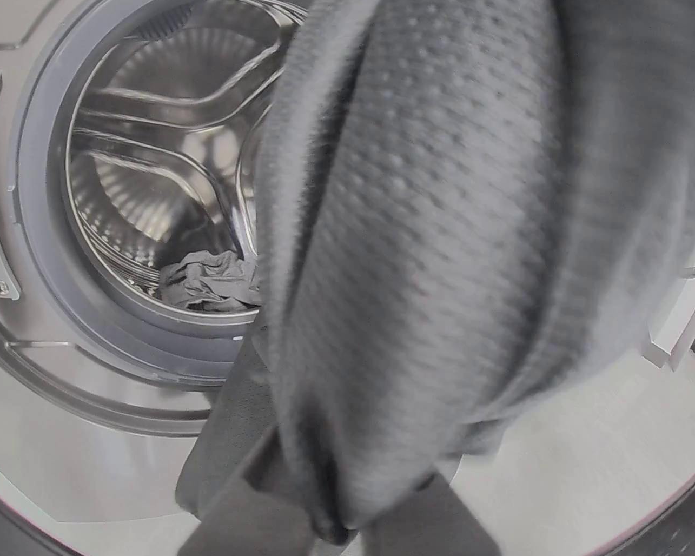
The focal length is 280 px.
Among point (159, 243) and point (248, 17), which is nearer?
point (248, 17)

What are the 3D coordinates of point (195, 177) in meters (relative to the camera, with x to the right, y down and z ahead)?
(-0.235, -0.151, 0.378)

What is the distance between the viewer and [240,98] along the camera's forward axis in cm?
34.8

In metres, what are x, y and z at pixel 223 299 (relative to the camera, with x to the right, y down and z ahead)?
(-0.141, 0.028, 0.306)

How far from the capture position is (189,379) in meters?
0.21

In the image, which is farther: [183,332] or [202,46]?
[202,46]

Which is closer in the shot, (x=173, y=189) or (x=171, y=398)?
(x=171, y=398)

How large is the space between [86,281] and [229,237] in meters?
0.34

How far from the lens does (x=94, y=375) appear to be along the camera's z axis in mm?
158

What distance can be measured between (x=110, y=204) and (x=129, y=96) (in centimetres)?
16.6

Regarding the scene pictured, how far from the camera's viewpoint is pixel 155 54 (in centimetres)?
26.6

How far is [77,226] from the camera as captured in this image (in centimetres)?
15.2

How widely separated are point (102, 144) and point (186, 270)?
226mm

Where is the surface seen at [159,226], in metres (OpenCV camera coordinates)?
(-0.310, -0.077, 0.401)

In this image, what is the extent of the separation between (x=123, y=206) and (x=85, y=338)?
30.8 cm

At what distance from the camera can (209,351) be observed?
9.30 inches

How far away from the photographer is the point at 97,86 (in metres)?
0.24

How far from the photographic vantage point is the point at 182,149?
0.34 meters

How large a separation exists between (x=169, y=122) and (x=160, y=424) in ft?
1.24

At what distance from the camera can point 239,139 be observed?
37.7 centimetres

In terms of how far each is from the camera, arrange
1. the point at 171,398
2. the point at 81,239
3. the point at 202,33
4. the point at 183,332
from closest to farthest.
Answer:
the point at 81,239
the point at 171,398
the point at 183,332
the point at 202,33

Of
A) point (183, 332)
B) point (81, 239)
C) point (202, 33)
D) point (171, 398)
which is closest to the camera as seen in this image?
point (81, 239)

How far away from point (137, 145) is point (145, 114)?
0.05m
